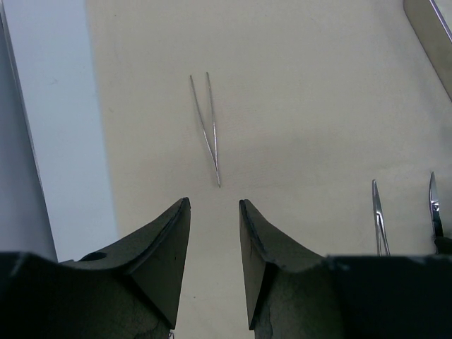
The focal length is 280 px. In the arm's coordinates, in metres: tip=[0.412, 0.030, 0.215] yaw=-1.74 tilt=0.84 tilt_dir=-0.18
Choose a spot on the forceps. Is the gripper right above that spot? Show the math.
Forceps: at (378, 222)
Going straight down, the gripper lands at: (220, 179)
Offset right in the image ≈ 0.200 m
Offset up in the image ≈ -0.054 m
Image right, in the arm's axes = (cos(yaw), sin(yaw)) = (cos(-1.74), sin(-1.74)) = (-0.168, -0.986)
Image up, in the arm's axes = (-sin(yaw), cos(yaw)) = (0.986, -0.168)
Move = offset right · image right + offset up · image up = 0.200 · (-0.168, -0.986) + (-0.054) · (0.986, -0.168) = (-0.087, -0.188) m
Goal = tip + move = (0.412, 0.030) + (-0.087, -0.188) = (0.325, -0.158) m
Distance to move = √((-0.087)² + (-0.188)²) = 0.207 m
Lined up (within 0.02 m)? 0.207 ≥ 0.02, so no
